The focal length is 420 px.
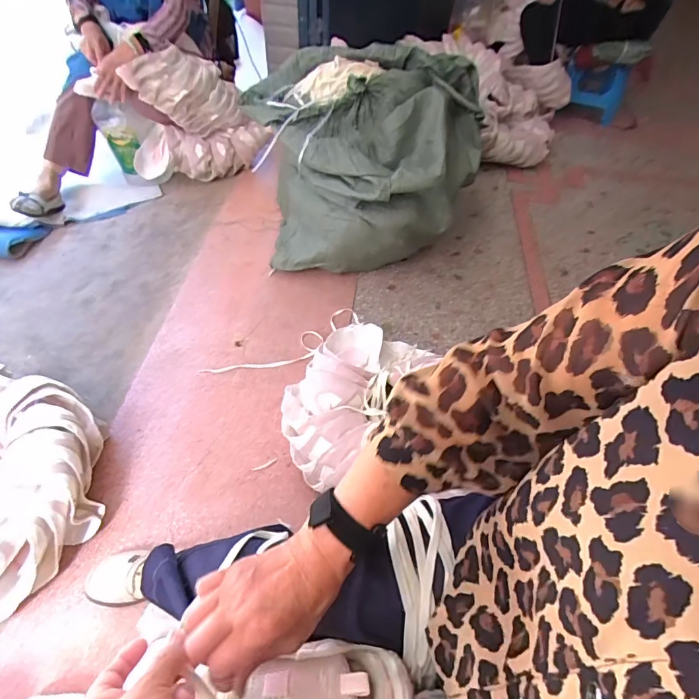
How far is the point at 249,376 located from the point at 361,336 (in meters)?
0.307

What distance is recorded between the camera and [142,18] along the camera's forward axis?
4.562 feet

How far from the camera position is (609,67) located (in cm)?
199.2

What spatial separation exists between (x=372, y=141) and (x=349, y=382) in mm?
676

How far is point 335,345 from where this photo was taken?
3.482 feet

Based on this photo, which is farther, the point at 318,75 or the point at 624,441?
the point at 318,75

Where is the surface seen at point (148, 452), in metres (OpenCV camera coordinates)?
(-0.446, 0.228, 0.934)

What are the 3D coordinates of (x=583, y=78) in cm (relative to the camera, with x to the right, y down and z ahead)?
(112.3, -130.0, 201.4)

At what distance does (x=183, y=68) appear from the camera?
127.0 centimetres

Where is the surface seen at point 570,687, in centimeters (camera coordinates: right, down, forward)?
(11.0, 16.9, 21.0)

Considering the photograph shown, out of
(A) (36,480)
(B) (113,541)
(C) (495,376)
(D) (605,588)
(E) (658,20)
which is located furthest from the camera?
(E) (658,20)

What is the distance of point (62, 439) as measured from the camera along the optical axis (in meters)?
0.783

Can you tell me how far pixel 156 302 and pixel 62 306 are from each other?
0.855 ft

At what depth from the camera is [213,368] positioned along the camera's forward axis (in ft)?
3.548

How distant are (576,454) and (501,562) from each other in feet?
0.383

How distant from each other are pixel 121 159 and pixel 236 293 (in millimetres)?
753

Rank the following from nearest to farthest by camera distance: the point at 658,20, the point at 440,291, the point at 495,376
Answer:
the point at 495,376, the point at 440,291, the point at 658,20

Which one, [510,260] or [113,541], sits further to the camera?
[510,260]

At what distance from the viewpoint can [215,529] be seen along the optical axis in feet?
2.726

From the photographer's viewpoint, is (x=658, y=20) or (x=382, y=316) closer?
(x=382, y=316)

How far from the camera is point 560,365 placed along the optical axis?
256 millimetres

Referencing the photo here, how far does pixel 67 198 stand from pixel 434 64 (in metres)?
1.317

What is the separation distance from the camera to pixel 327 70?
3.776 ft
